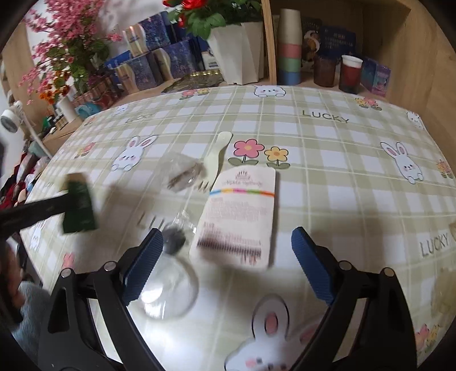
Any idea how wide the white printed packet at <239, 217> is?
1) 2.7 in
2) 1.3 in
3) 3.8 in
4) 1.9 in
1
